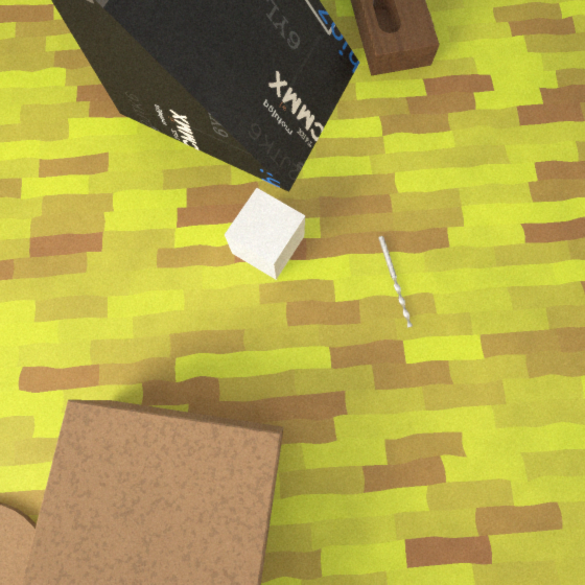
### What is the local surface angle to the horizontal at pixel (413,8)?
0 degrees

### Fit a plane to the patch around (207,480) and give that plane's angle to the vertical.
90 degrees

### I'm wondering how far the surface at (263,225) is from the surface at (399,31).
176mm

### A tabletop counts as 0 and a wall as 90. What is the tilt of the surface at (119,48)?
90 degrees

